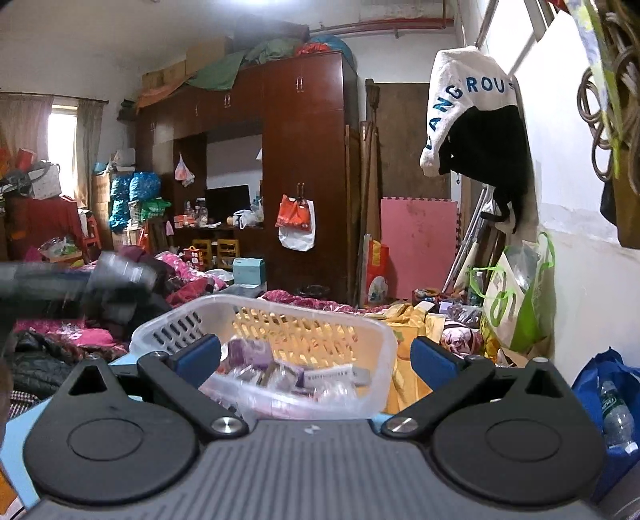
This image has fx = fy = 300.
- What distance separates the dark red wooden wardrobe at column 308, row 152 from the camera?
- It's about 238.6 centimeters away.
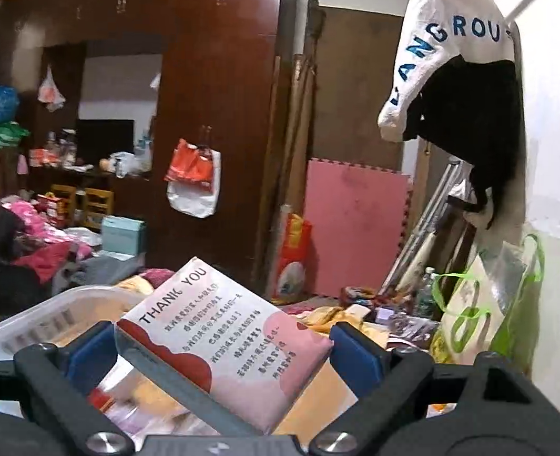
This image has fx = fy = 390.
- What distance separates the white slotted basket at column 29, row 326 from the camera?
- It's about 27.1 centimeters away.
